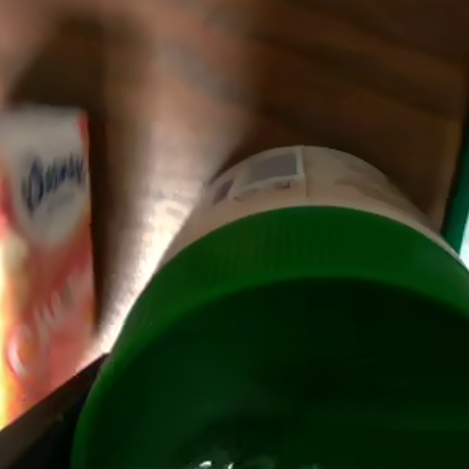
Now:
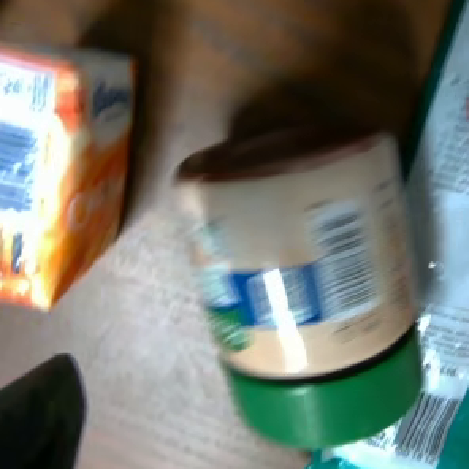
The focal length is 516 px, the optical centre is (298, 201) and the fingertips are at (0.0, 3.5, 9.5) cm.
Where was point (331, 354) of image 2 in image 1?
out of view
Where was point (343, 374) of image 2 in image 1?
out of view
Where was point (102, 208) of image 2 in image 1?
[64, 323]
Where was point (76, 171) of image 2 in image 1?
[13, 296]
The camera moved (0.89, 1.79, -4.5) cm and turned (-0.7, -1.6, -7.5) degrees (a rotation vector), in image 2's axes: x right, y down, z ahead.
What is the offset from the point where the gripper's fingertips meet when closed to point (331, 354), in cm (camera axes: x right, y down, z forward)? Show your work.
Match in image 1: out of view, so can't triangulate
Estimated depth ≈ 13.7 cm
Right of the camera = (x - centre x) × depth / focal length = (331 - 298) × 13.7 / 516 = 0.9 cm
Down from the camera = (y - centre y) × depth / focal length = (354 - 201) × 13.7 / 516 = 4.1 cm
From the fingertips = (right, down, depth) - fingertips = (0.9, 4.1, 13.7) - (0.0, 3.5, 9.5) = (0.9, 0.6, 4.2) cm
Between the fingers? no
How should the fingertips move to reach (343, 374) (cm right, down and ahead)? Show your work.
Match in image 1: out of view, so can't triangulate
Estimated depth ≈ 13.9 cm
Right of the camera = (x - centre x) × depth / focal length = (343 - 298) × 13.9 / 516 = 1.2 cm
Down from the camera = (y - centre y) × depth / focal length = (374 - 201) × 13.9 / 516 = 4.7 cm
From the fingertips = (right, down, depth) - fingertips = (1.2, 4.7, 13.9) - (0.0, 3.5, 9.5) = (1.2, 1.2, 4.4) cm
Between the fingers? no
